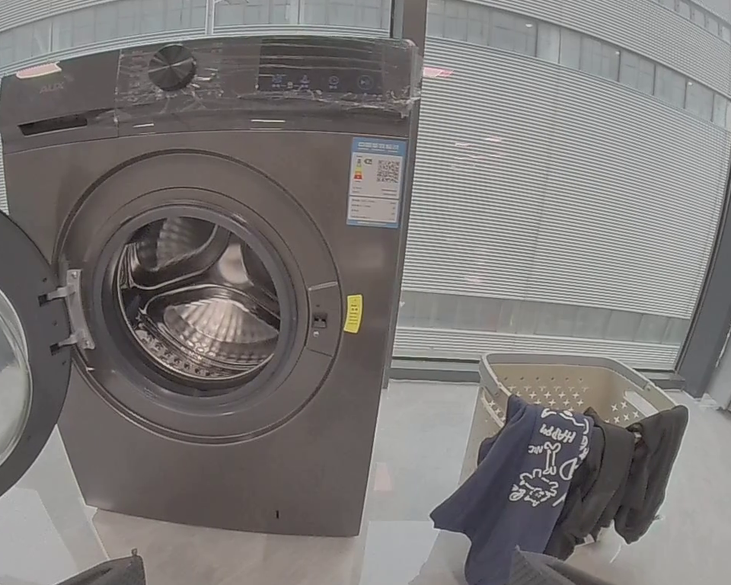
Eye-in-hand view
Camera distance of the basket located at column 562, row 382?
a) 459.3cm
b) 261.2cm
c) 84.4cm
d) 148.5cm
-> c)
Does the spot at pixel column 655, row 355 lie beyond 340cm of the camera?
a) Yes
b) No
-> b)
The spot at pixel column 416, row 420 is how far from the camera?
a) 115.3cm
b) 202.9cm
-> a)
